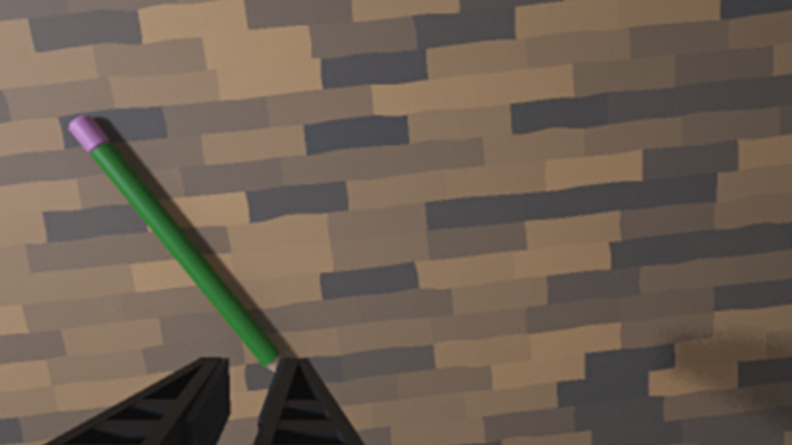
> In your own frame, how far and which ways do you need to move to touch the pen?
Left by 5.0 cm, up by 0.4 cm, forward by 10.5 cm.
> Say how far the tool tip is from the spot at pixel 775,29.
22.3 cm.
